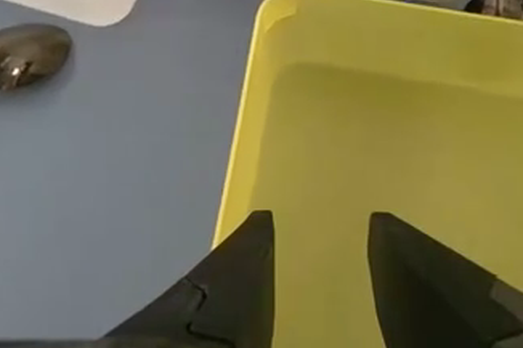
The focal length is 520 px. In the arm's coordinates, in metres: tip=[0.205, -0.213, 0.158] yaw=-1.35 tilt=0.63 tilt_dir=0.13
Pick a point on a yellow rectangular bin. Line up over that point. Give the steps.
Yellow rectangular bin: pixel (450, 170)
Spot straight below the gripper: (275, 268)
Error right in the picture: about 0.095 m
Error up in the picture: about 0.053 m
Picture right, in the arm's axes = (cos(yaw), sin(yaw)) = (cos(-1.35), sin(-1.35)) = (0.219, -0.976)
Picture up, in the arm's axes = (-sin(yaw), cos(yaw)) = (0.976, 0.219)
Move = error right * picture right + error up * picture up = 0.095 * (0.219, -0.976) + 0.053 * (0.976, 0.219) = (0.073, -0.081) m
Target = tip + move = (0.205, -0.213) + (0.073, -0.081) = (0.278, -0.294) m
Distance to move = sqrt(0.073^2 + (-0.081)^2) = 0.109 m
Already lined up (within 0.02 m)? 0.109 >= 0.02, so no
